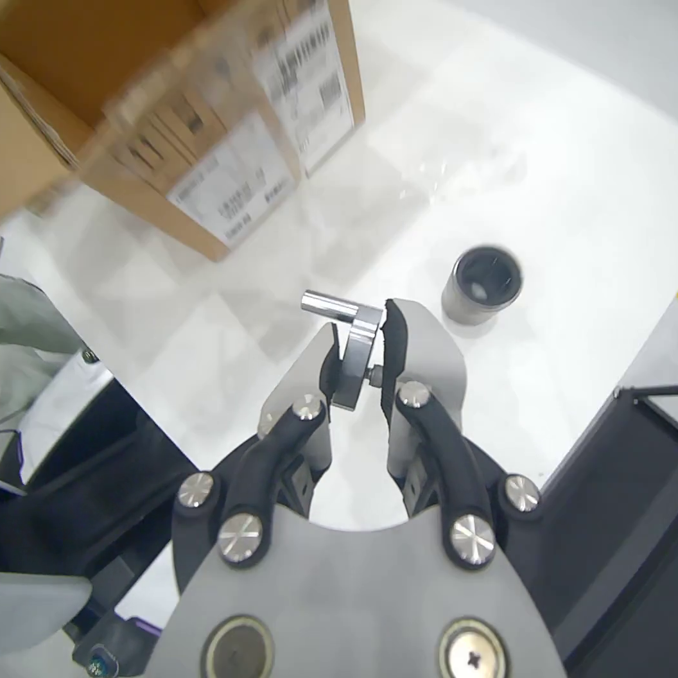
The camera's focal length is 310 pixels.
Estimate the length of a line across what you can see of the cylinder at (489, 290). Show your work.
True size ≈ 5.0 cm
Opposite edges: (451, 271), (512, 302)
Apparent size = √((512 − 451)² + (302 − 271)²) = 68 px
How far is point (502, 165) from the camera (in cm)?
30.4
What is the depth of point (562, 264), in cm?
28.2
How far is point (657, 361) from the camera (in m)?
0.779
